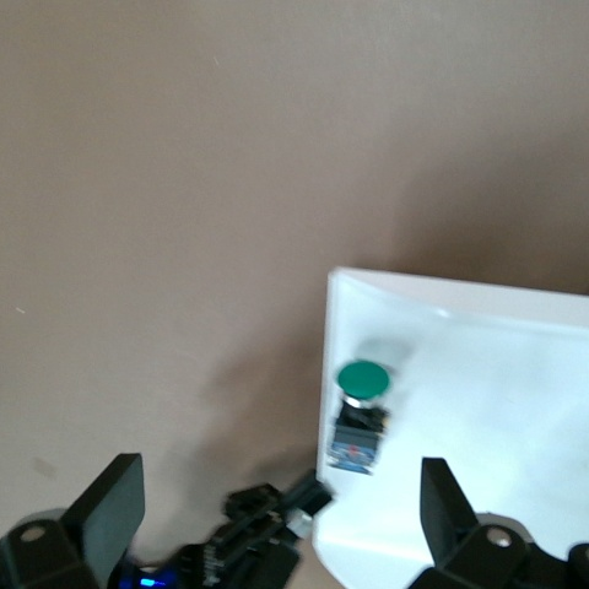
Does the direction the gripper faces take it within 2 centimeters of the green button? Answer: No
Along the gripper's pointing direction, how far is the fingertip plane from the green button? Answer: 16.2 centimeters
